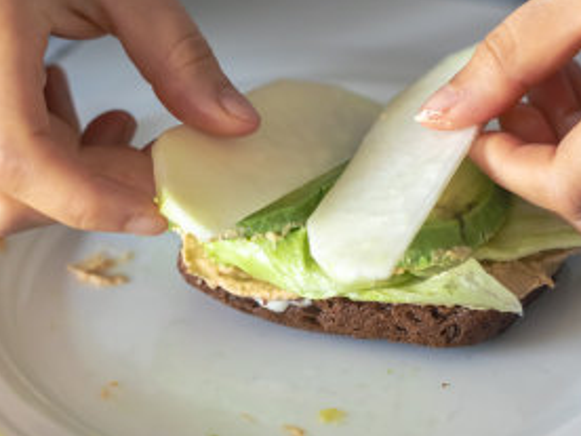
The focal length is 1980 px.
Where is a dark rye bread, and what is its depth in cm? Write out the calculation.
Position in the image: (386, 314)
Edge pixels: (184, 276), (516, 319)
Apparent size = sqrt((516 - 184)^2 + (319 - 276)^2) = 335 px
True size: about 9.8 cm
Distance = focal length * true size / apparent size = 1980 * 9.8 / 335 = 57.9 cm
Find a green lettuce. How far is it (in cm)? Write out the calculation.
Position in the image: (316, 283)
Edge pixels: (203, 249), (518, 304)
Apparent size = sqrt((518 - 203)^2 + (304 - 249)^2) = 320 px
True size: about 9.3 cm
Distance = focal length * true size / apparent size = 1980 * 9.3 / 320 = 57.5 cm
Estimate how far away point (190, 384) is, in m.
0.57
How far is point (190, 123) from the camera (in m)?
0.58
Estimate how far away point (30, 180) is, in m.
0.55
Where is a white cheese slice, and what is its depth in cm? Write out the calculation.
Position in the image: (388, 186)
Edge pixels: (333, 279), (468, 49)
Apparent size = sqrt((468 - 333)^2 + (279 - 49)^2) = 267 px
True size: about 7.6 cm
Distance = focal length * true size / apparent size = 1980 * 7.6 / 267 = 56.4 cm
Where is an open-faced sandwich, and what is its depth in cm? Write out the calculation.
Position in the image: (356, 218)
Edge pixels: (154, 167), (558, 268)
Apparent size = sqrt((558 - 154)^2 + (268 - 167)^2) = 416 px
True size: about 12.1 cm
Distance = focal length * true size / apparent size = 1980 * 12.1 / 416 = 57.6 cm
